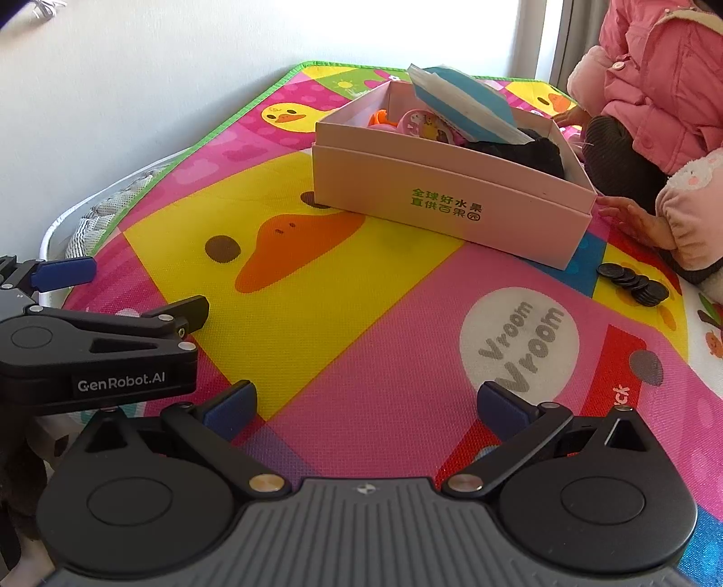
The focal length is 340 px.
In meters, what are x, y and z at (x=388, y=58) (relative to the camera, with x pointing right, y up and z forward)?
(0.049, 0.550, 0.609)

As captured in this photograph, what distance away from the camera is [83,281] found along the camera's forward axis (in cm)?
18.3

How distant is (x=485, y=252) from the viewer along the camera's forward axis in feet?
0.737

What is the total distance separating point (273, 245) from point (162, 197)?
13.7cm

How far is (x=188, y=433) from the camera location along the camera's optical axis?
70 mm

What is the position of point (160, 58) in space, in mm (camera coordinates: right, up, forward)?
(-305, 364, 325)

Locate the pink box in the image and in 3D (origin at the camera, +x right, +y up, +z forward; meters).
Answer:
[452,199], at (0.057, 0.071, 0.214)

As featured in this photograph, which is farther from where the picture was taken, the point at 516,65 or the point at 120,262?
the point at 516,65

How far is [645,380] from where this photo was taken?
154 millimetres

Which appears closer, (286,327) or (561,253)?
(286,327)

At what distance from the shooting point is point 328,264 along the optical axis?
0.208m

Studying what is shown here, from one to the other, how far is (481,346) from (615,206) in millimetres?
240

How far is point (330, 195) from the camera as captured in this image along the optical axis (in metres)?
0.246

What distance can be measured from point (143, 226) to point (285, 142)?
0.628 feet

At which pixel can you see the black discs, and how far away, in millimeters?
(633, 282), 200 millimeters

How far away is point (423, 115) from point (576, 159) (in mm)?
134

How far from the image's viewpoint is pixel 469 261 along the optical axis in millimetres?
217

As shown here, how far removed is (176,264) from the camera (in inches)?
7.78

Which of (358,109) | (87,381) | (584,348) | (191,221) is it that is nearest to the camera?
(87,381)
